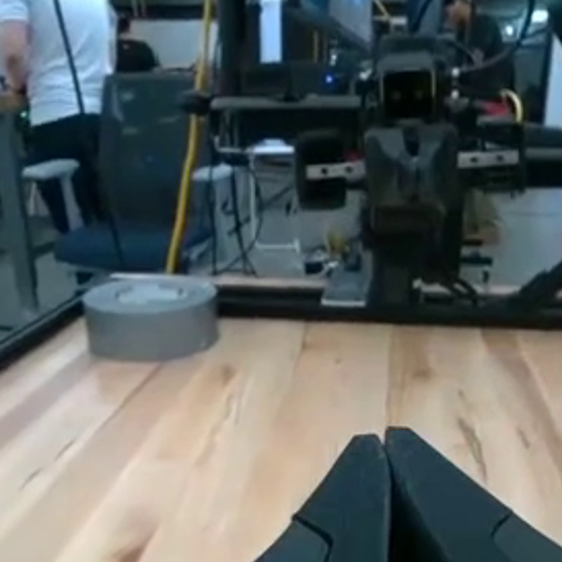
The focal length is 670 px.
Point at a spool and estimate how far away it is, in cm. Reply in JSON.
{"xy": [149, 315], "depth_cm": 66.9}
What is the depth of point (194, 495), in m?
0.458
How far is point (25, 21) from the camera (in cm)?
245.7
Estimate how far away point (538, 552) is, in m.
0.065
